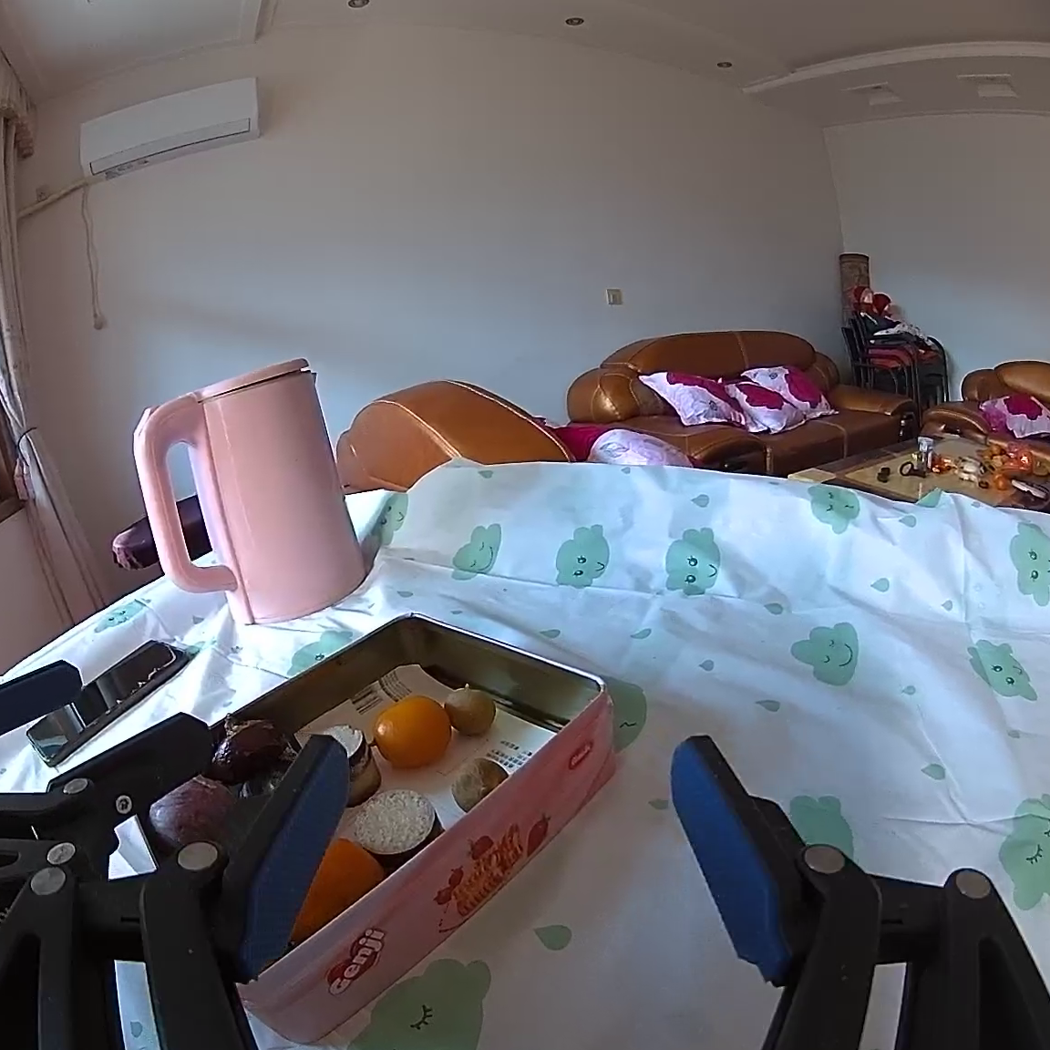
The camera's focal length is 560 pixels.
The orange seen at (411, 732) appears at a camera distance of 0.267 meters.
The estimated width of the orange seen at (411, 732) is 0.038 meters.
